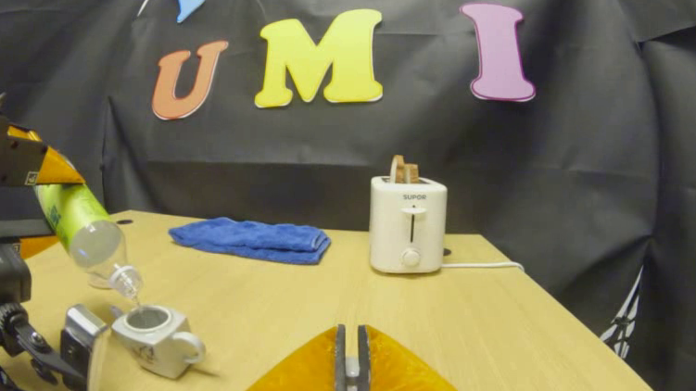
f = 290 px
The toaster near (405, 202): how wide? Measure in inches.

4.7 in wide.

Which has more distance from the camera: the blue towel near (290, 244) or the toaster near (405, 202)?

Probably the blue towel.

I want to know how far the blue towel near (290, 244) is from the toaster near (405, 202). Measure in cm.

Approximately 24.4 cm.

